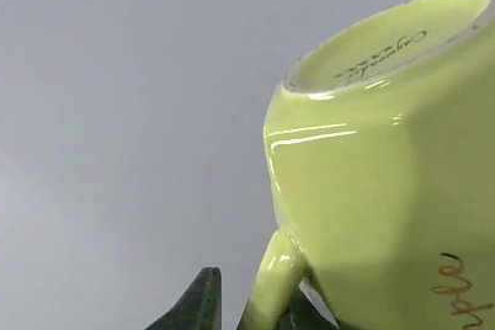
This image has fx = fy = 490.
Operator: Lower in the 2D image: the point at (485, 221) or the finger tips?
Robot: the finger tips
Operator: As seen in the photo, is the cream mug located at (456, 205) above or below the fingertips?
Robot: above
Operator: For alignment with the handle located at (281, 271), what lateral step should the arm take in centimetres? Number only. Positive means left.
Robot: -0.8
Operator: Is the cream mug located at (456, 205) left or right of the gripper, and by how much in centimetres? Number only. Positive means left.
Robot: -3.9
